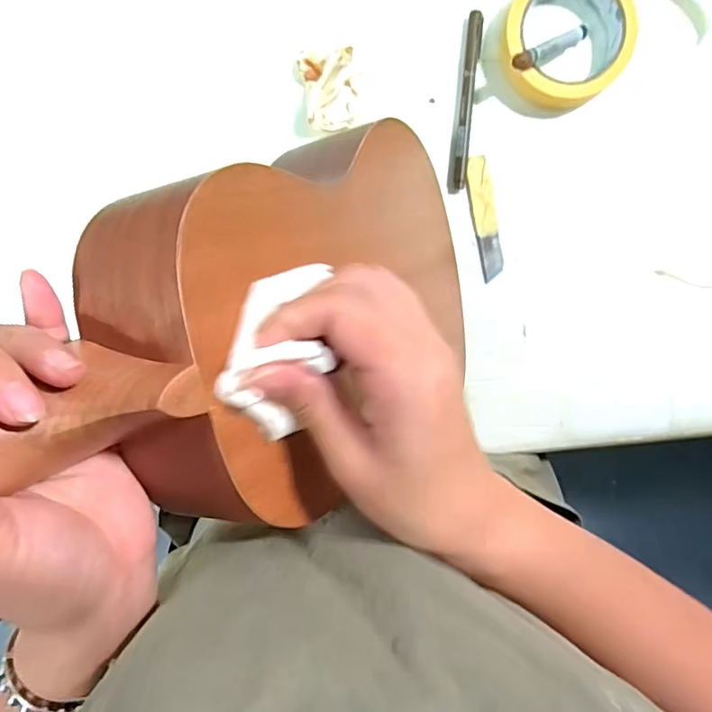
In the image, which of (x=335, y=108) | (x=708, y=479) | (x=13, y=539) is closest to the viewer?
(x=13, y=539)

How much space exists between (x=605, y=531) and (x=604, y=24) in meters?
1.778

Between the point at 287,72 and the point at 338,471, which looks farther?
the point at 287,72

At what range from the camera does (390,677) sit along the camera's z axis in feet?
0.514

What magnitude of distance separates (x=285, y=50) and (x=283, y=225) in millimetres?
282

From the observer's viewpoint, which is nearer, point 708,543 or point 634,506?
point 708,543

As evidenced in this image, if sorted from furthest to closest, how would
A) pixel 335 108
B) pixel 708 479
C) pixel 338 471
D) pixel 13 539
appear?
1. pixel 708 479
2. pixel 335 108
3. pixel 338 471
4. pixel 13 539

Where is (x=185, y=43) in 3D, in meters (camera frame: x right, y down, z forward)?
(-0.142, -0.260, 0.437)

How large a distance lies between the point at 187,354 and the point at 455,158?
33.1 cm

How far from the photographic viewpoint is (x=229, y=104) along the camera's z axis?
1.453 feet

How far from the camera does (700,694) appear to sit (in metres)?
0.234

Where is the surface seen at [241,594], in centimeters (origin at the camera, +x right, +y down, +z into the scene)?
(-4.3, 9.1, 20.1)

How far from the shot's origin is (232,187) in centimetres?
19.7

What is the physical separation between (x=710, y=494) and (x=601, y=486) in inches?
14.80

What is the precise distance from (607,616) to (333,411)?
0.156 meters

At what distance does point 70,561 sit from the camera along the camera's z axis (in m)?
0.168

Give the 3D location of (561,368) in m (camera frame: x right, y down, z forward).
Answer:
(0.176, 0.010, 0.450)

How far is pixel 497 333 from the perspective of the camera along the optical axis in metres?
0.450

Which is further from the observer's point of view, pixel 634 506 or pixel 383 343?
pixel 634 506

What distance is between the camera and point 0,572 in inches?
5.95

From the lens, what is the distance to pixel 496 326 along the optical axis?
44.9 cm

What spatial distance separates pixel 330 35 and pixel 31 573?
42.1 centimetres

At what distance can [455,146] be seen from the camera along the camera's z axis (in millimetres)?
431
